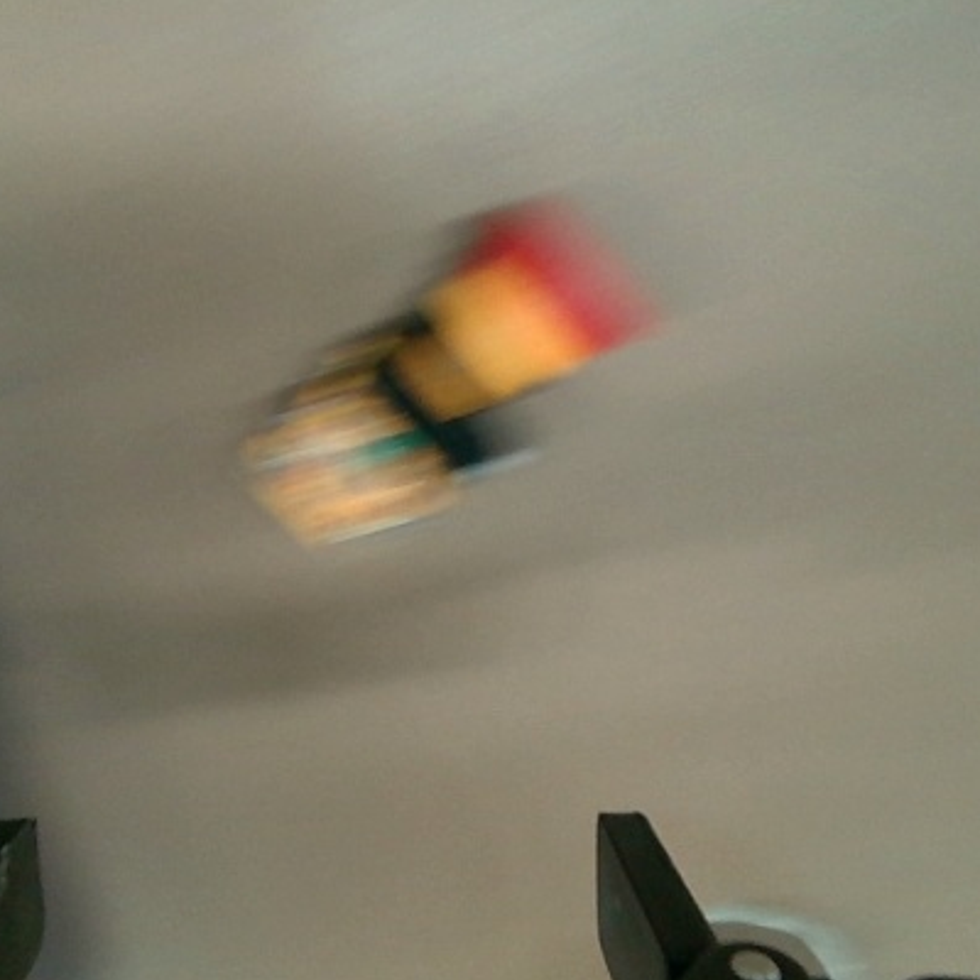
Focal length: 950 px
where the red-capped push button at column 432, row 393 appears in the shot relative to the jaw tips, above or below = above
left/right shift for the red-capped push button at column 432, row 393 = 22 mm to the right
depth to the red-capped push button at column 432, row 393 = 199 mm
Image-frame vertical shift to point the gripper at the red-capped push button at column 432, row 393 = up
